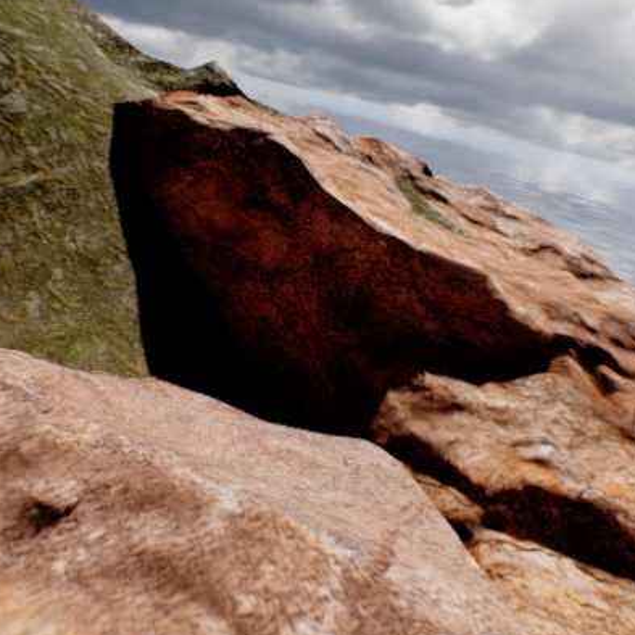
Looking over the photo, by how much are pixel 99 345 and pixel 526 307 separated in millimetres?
20533

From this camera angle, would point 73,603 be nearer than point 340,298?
Yes

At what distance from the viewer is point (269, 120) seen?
33.1 m

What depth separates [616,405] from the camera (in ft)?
87.1

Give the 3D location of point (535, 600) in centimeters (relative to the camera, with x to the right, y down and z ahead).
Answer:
(652, 844, 1814)

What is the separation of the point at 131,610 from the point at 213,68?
150 ft

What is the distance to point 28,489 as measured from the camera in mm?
12107

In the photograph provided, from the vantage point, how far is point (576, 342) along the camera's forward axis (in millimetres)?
27447

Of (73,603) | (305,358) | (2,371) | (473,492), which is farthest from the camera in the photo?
(305,358)

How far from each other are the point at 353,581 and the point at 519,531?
10092 mm

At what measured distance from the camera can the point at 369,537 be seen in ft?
46.3

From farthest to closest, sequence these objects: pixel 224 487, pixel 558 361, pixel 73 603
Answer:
1. pixel 558 361
2. pixel 224 487
3. pixel 73 603

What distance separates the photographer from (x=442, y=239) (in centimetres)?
3011

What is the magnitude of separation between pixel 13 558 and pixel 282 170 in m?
18.2

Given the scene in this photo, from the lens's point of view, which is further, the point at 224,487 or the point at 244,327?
the point at 244,327

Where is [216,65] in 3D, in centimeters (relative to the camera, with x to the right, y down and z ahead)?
(-957, -2413, 4560)

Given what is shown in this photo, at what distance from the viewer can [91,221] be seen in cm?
2201

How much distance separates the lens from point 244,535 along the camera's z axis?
12216 mm

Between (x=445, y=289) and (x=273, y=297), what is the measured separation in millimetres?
8069

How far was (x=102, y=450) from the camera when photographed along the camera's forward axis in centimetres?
1327

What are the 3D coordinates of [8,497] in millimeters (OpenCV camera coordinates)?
(-7161, 4096, 11871)

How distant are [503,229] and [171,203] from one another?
1076 inches
